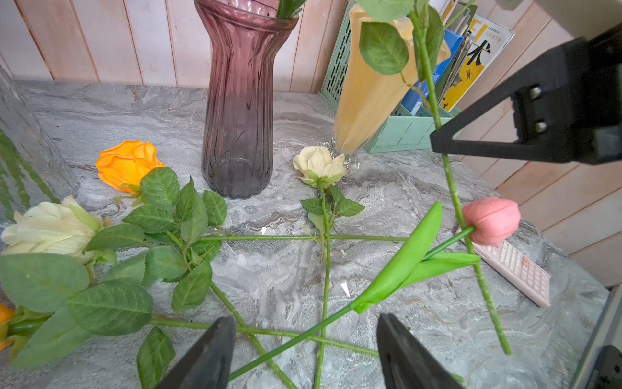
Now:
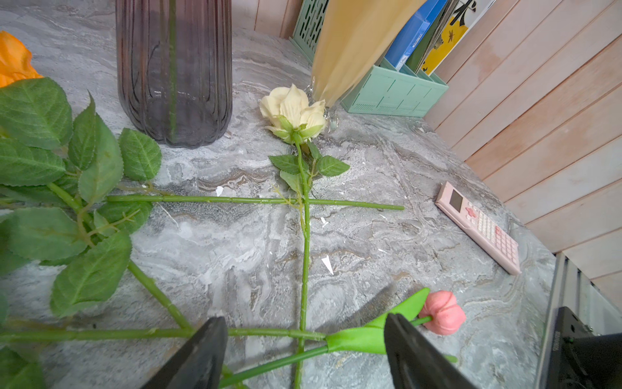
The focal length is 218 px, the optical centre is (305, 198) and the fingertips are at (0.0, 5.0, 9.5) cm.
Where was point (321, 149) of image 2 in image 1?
[343, 190]
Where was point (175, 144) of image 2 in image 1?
[234, 197]
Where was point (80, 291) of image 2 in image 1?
[186, 298]
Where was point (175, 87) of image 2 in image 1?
[236, 155]
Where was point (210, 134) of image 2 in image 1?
[258, 187]
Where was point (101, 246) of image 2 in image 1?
[195, 271]
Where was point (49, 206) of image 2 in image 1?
[166, 245]
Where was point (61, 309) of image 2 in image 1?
[177, 308]
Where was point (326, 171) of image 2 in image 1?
[344, 212]
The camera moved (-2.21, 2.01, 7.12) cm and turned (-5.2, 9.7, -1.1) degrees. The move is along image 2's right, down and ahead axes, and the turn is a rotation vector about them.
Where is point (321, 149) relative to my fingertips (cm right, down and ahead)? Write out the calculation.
Same point in image 1: (343, 190)
Lens distortion: small, but non-square pixels can throw off triangulation
Depth ≈ 32.7 cm
Right of the camera ≈ 2.3 cm
Down from the camera ≈ -6.8 cm
Offset = (right, down, depth) - fingertips = (2.3, -6.8, 32.7) - (0.0, 5.0, 9.5) = (2.3, -11.8, 23.2) cm
Between the fingers? no
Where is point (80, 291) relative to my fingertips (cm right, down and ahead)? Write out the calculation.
Same point in image 1: (186, 298)
Lens distortion: small
With the camera's turn undone = (186, 298) rotated by (5.2, -9.7, 1.1) degrees = (137, 282)
Shift in x = 137 - 80 = 57 px
Pixels from centre = 137 - 305 = -168 px
Depth = (focal length * move right - pixels from centre * move ahead) / shift = (218 * (-2.21) - (-168) * 7.12) / 57 = (-481.78 - (-1196.16)) / 57 = 714.38 / 57 = 12.5 cm
Right of the camera ≈ -13.0 cm
Down from the camera ≈ 5.0 cm
Offset = (right, down, depth) - fingertips = (-13.0, 5.0, 12.5) - (0.0, 5.0, 9.5) = (-13.0, 0.0, 3.0) cm
Between the fingers? no
